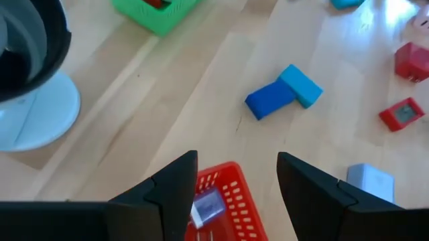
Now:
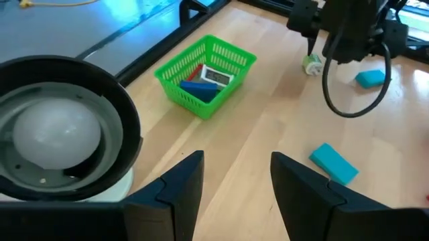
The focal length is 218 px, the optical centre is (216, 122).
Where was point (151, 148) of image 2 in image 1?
[99, 70]
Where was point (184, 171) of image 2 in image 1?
on the gripper
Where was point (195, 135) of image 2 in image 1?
[152, 55]
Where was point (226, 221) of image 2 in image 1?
[190, 143]
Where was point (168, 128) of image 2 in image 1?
[119, 47]
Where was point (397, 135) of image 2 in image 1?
[362, 58]
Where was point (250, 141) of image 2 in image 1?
[215, 62]
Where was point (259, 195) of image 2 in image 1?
[224, 117]
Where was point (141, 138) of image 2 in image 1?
[69, 34]
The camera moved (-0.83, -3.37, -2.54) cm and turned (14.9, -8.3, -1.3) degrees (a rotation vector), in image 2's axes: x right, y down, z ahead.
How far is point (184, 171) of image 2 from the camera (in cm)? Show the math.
Same point in image 1: it moves with the camera, so can't triangulate
Estimated depth ≈ 8.1 cm
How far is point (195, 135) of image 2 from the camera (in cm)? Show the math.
Same point in image 1: (152, 55)
Lens distortion: small
Corrected for the turn = (152, 55) rotated by (-14.9, 8.3, 1.3) degrees = (188, 114)
Shift in y = 114 - 135 = -21 px
Pixels from centre = 114 - 122 = -8 px
Depth = (focal length × move down - pixels from centre × move ahead) / shift = (218 × (-3.37) - (-8) × (-2.54)) / (-21) = (-734.66 - 20.32) / (-21) = -754.98 / (-21) = 36.0 cm
